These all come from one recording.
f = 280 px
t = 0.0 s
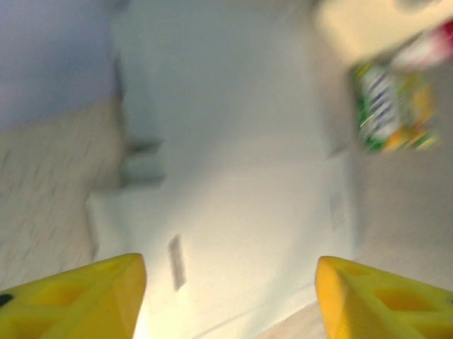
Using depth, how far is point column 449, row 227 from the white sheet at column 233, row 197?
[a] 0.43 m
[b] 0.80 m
a
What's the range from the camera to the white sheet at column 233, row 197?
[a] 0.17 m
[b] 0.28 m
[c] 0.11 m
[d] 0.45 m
b
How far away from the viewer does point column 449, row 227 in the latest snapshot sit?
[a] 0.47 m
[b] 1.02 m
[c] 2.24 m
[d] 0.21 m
a
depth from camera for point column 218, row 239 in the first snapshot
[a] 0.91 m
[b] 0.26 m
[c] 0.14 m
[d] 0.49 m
b
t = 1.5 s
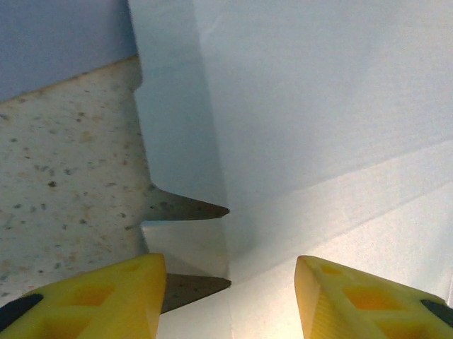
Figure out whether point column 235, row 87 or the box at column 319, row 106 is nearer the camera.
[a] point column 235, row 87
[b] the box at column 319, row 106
a
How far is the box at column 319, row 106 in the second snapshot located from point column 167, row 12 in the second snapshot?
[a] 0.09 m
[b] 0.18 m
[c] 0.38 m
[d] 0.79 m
a
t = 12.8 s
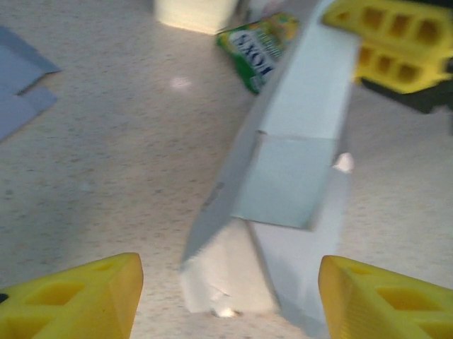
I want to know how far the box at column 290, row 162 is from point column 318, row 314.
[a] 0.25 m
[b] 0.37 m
a
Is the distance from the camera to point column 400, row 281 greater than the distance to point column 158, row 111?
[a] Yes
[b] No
b
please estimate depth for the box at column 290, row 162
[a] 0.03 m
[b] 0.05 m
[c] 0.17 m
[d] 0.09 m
d
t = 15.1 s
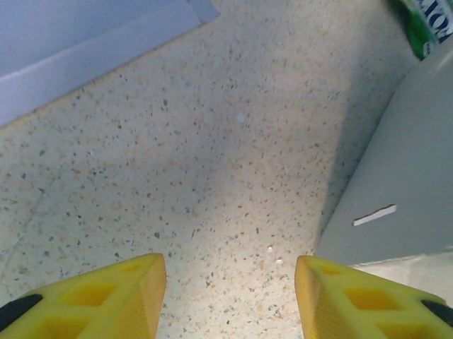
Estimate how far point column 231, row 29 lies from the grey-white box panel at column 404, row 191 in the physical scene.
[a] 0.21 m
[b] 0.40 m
a
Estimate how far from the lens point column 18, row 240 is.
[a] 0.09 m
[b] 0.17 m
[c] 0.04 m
b
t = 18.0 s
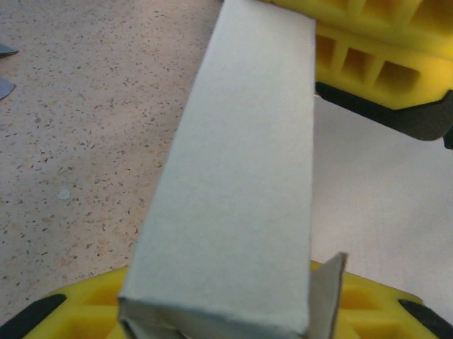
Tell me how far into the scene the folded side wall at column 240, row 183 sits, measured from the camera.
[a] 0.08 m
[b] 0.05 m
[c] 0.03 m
b
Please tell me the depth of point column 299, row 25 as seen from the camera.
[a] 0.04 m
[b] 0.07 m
b
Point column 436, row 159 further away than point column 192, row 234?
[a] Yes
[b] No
a
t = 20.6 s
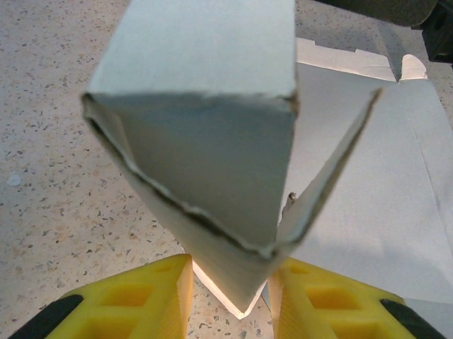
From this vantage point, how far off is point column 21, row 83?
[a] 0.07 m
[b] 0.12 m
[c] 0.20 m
c
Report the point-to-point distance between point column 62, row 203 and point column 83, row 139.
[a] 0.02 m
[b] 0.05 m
b
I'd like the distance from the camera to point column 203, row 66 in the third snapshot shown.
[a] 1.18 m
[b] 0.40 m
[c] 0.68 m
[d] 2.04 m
b
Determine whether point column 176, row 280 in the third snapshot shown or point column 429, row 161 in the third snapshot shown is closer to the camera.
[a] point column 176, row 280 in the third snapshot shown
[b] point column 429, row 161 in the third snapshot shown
a
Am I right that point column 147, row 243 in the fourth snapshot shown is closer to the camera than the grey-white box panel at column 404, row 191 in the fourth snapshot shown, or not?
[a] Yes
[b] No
b
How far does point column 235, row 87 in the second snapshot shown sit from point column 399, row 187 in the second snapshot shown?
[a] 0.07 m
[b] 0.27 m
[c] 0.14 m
c
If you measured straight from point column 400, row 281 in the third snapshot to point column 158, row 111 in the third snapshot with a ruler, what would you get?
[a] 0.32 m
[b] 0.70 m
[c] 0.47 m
a
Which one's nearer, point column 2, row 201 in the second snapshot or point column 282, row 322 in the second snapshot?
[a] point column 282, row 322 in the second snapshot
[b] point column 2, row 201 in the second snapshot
b
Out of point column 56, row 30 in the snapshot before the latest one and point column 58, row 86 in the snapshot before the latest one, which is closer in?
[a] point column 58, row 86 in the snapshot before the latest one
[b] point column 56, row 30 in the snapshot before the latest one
a
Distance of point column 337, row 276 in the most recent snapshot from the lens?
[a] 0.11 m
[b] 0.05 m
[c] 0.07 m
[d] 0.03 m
c
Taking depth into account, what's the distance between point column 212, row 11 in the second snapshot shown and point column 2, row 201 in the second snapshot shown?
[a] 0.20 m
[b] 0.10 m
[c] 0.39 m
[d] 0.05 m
b
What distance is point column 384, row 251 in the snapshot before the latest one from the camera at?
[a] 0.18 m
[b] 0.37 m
a
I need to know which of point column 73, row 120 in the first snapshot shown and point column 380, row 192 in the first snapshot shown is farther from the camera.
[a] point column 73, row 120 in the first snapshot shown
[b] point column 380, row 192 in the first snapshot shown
b
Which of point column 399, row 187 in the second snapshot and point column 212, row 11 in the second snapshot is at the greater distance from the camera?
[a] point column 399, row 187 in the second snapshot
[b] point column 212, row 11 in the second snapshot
a
